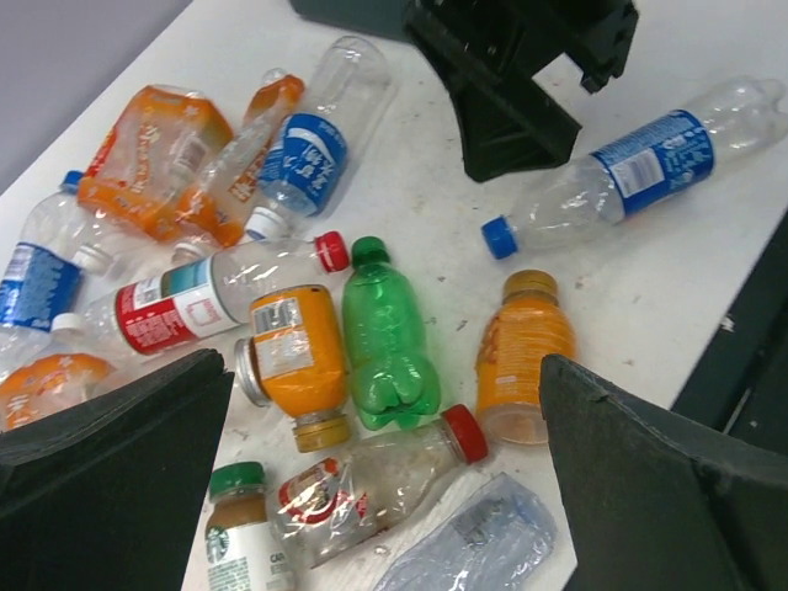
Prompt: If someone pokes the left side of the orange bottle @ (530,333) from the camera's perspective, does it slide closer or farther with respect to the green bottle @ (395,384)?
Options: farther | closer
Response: farther

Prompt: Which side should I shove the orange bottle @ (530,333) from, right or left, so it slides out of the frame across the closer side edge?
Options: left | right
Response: left

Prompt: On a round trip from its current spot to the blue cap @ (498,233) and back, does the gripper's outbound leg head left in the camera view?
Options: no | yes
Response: no

